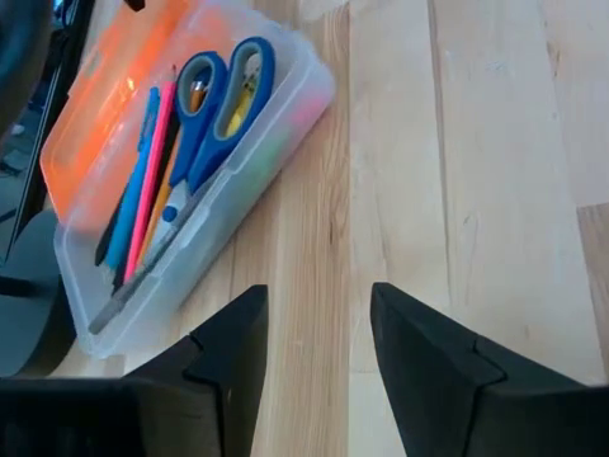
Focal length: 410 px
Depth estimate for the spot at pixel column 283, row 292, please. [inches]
roughly 8.2 in
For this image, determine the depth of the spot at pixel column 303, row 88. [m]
roughly 0.210 m
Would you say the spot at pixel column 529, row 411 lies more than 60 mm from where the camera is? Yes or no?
no
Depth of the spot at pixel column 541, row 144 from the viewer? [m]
roughly 0.155 m
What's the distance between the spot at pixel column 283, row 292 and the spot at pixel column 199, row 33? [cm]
roughly 19.6 cm
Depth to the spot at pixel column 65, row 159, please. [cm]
roughly 38.6 cm
